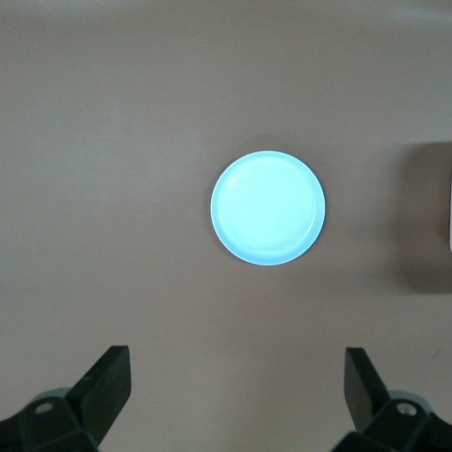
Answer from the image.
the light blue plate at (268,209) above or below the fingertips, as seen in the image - above
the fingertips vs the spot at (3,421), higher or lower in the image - higher
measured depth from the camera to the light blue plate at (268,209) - 60cm
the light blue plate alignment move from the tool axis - 2cm right / 6cm up
